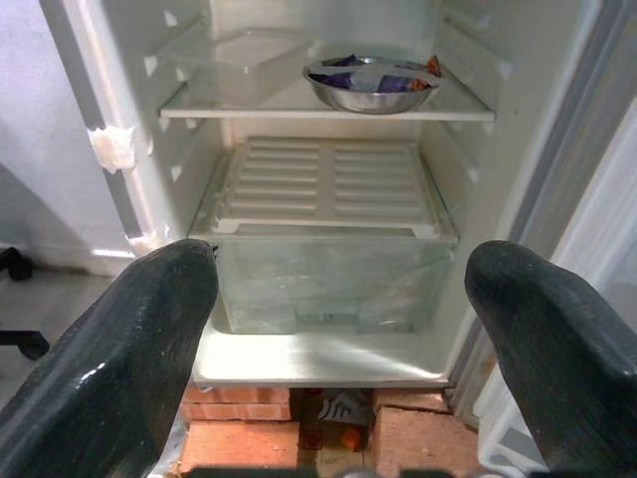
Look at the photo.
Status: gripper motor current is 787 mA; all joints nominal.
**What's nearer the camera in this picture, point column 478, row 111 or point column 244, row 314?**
point column 478, row 111

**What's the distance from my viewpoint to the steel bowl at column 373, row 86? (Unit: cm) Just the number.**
43

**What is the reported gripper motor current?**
The reported gripper motor current is 787 mA.

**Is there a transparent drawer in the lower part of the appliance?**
Yes, there is a transparent drawer in the lower part of the appliance.

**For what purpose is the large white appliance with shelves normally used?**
Keeping food cold

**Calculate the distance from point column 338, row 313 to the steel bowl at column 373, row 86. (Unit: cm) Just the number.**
38

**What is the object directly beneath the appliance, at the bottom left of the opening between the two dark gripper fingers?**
Reddish-orange bricks

